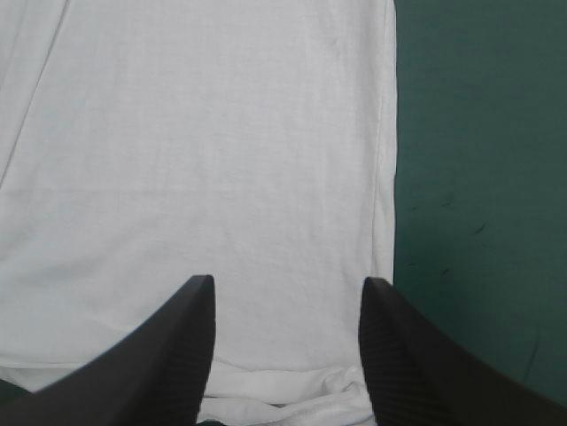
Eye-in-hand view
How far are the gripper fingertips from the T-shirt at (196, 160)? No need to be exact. 21 cm
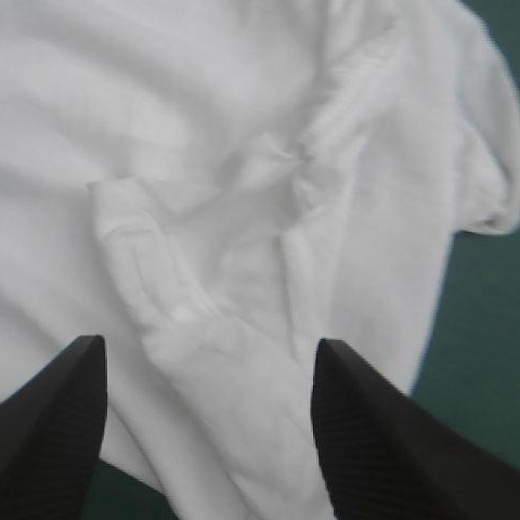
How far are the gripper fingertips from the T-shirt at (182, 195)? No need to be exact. 14 cm
